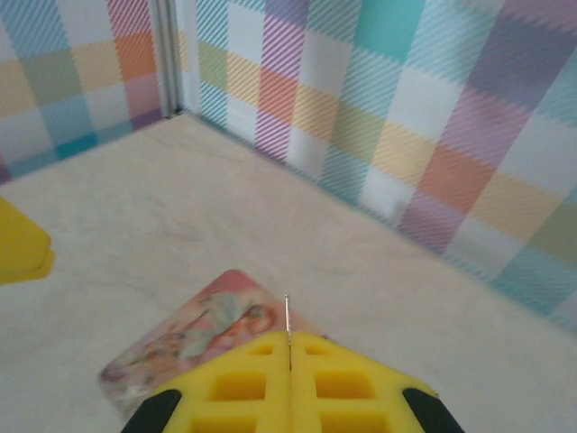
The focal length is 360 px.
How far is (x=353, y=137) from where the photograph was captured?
61.1 centimetres

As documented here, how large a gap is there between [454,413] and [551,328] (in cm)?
22.3

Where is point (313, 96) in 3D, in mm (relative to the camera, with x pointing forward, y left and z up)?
(623, -51, 213)

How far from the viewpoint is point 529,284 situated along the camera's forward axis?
21.44 inches

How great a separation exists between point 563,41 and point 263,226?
1.474 ft

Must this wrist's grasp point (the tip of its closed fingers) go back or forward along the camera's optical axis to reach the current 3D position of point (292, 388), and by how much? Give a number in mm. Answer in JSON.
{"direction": "back", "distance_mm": 28}

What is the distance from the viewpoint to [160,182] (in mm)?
642

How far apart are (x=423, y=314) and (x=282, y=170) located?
1.214 ft

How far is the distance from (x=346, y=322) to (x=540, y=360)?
10.40 inches

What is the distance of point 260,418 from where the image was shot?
58mm

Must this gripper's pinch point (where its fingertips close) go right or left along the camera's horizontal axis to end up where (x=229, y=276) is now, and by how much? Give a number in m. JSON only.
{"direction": "left", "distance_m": 0.065}

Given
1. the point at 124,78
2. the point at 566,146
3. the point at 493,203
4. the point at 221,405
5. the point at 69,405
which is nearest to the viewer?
the point at 221,405

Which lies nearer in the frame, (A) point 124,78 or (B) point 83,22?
(B) point 83,22

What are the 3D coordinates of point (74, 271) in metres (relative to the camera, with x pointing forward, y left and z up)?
(0.489, 0.292, -0.075)

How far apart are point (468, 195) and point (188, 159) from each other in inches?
19.83

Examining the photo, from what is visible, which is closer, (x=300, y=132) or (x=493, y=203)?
(x=493, y=203)

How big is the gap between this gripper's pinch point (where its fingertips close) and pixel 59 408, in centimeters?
40.0

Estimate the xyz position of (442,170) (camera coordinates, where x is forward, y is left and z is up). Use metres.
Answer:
(0.543, -0.243, 0.072)

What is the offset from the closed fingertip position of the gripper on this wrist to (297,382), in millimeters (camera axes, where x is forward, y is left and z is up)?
(-26, -1, 4)

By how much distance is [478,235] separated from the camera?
55.7 cm

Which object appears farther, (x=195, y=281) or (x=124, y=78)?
(x=124, y=78)

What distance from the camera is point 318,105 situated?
62.5 centimetres

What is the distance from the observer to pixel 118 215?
1.881ft

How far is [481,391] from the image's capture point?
1.421 feet

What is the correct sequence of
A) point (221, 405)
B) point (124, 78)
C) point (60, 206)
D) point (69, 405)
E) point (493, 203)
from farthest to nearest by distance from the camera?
1. point (124, 78)
2. point (60, 206)
3. point (493, 203)
4. point (69, 405)
5. point (221, 405)

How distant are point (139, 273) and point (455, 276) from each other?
482 millimetres

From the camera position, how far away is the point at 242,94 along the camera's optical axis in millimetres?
727
